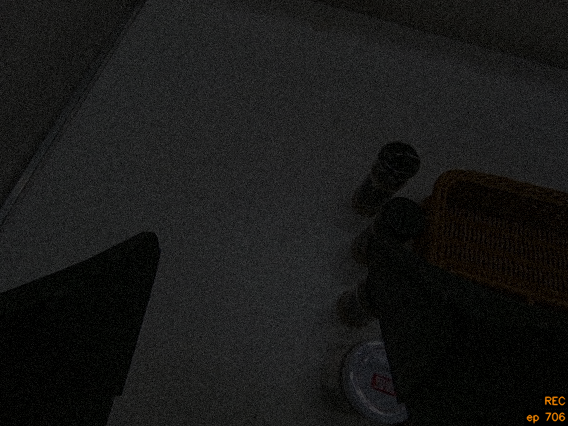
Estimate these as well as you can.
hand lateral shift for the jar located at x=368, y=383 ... right: 8 cm
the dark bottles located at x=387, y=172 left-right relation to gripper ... right
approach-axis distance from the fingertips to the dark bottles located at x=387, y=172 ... 17 cm
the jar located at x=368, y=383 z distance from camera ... 28 cm
